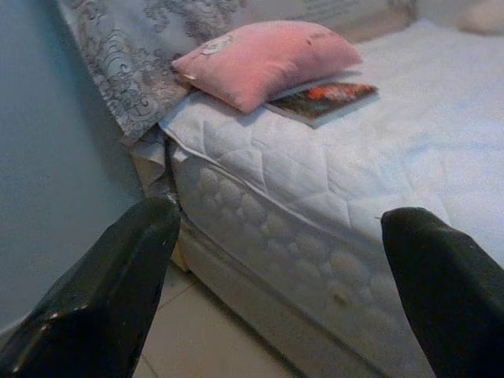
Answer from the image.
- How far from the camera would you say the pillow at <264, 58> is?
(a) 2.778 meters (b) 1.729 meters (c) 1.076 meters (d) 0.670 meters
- d
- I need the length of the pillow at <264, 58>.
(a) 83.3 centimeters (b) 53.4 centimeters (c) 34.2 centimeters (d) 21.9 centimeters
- c
